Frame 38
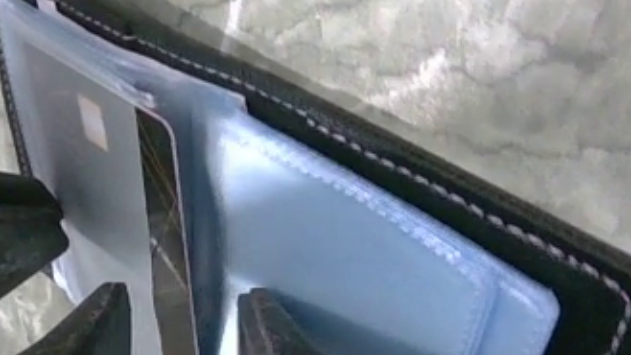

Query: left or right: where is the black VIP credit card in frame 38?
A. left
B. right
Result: A
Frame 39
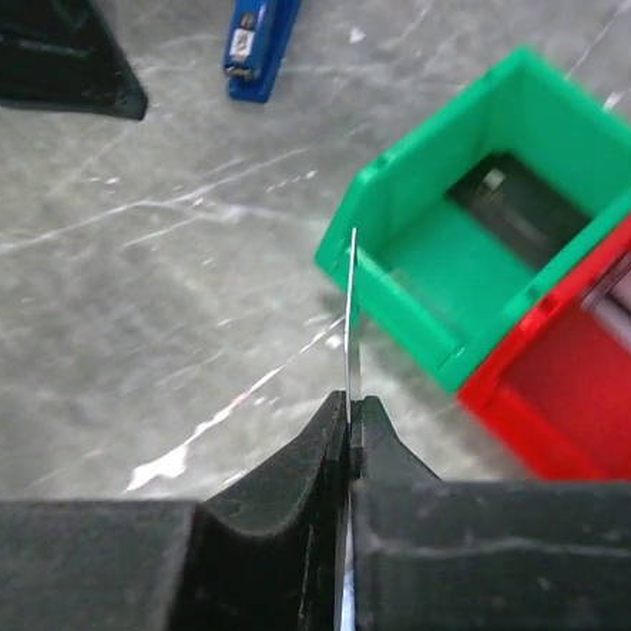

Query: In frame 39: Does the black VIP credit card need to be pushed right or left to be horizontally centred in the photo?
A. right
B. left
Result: B
